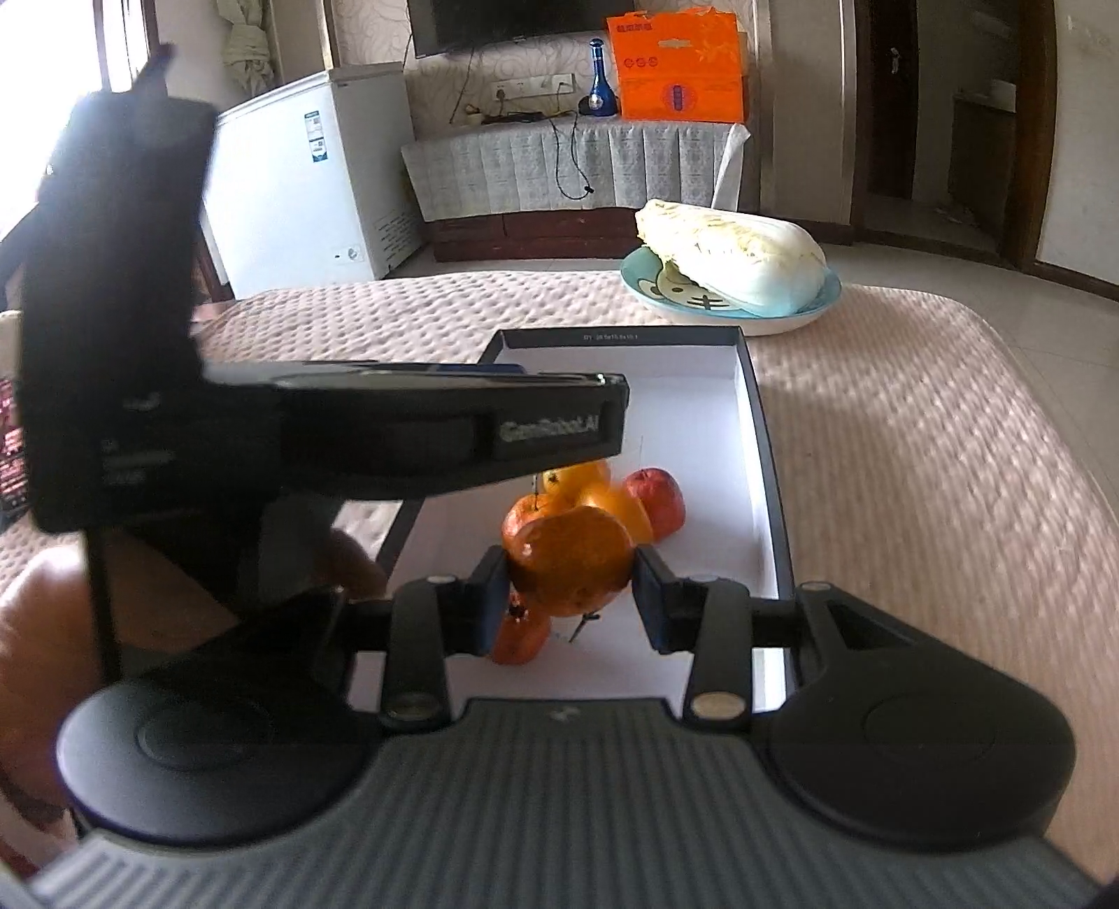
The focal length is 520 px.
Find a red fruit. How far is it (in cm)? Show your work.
Position in the image: (662, 496)
Endpoints: (641, 469), (676, 531)
Size in the image = sqrt((676 - 641)^2 + (531 - 469)^2) = 71 px
Actual size ≈ 3.4 cm
Distance from the camera = focal length * actual size / size in the image = 520 * 3.4 / 71 = 24.9 cm
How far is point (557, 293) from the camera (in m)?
0.497
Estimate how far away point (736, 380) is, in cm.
33.8
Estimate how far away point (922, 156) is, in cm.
231.5
